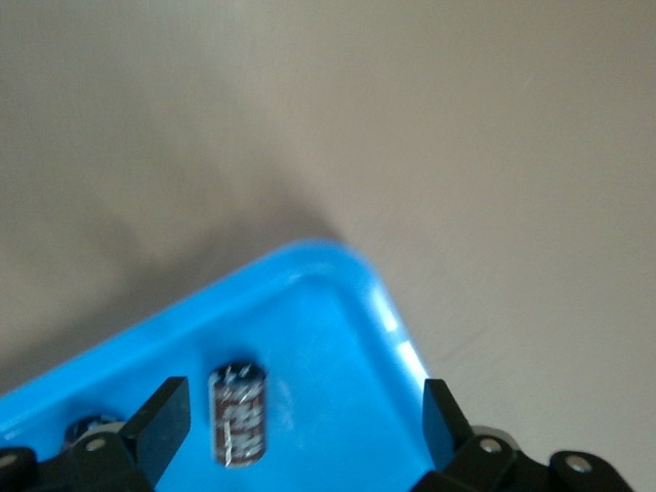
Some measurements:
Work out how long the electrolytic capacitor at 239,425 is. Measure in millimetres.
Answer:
Estimated 53 mm.
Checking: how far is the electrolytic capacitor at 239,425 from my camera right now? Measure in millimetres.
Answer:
The depth is 194 mm.
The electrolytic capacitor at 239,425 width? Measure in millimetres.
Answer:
Just about 26 mm.
